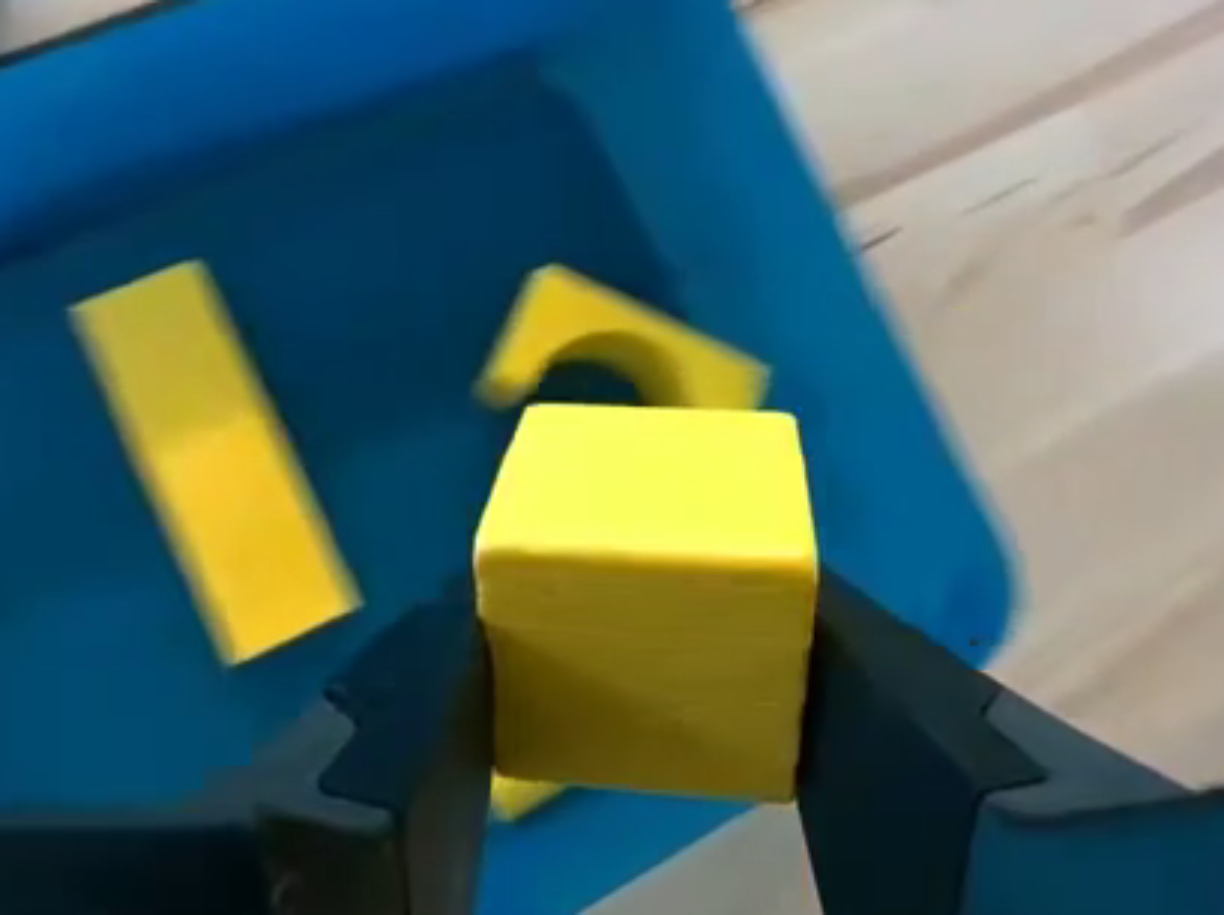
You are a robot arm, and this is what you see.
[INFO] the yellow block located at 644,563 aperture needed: 3.0 centimetres.
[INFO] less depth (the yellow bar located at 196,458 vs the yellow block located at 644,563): The yellow block.
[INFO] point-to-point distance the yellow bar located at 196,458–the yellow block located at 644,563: 16.2 centimetres.
